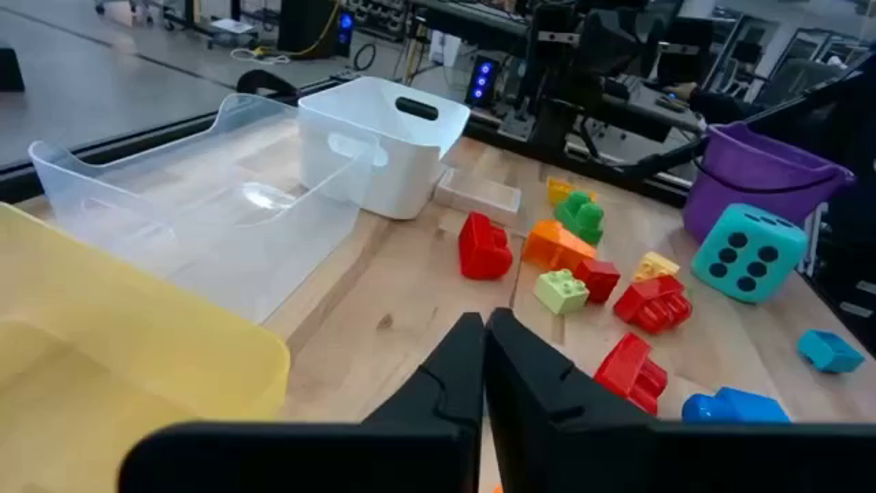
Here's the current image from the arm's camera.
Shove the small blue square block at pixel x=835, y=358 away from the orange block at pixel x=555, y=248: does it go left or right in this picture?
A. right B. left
A. right
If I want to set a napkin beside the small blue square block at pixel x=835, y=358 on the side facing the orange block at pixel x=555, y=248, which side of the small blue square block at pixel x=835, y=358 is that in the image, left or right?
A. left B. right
A. left
